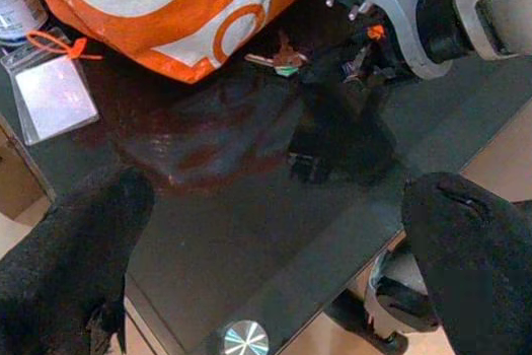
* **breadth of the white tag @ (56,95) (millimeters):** 51
